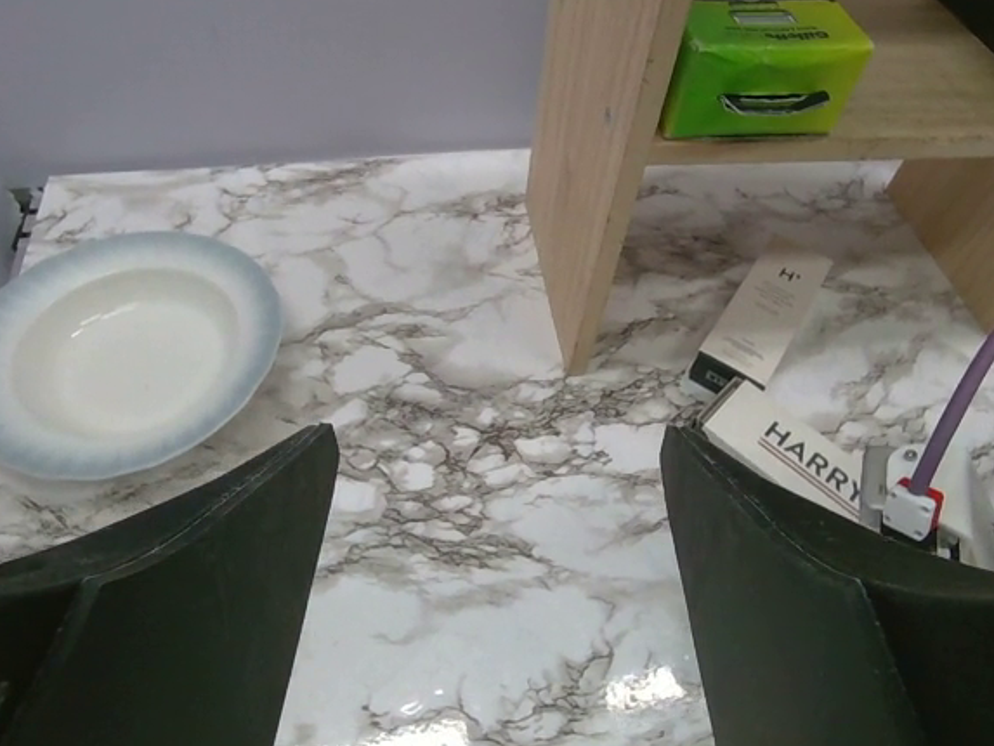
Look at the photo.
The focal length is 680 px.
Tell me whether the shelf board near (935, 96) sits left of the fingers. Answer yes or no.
No
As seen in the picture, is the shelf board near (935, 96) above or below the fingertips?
Above
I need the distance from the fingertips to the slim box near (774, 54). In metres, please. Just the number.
0.276
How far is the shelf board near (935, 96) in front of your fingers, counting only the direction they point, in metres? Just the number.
0.310
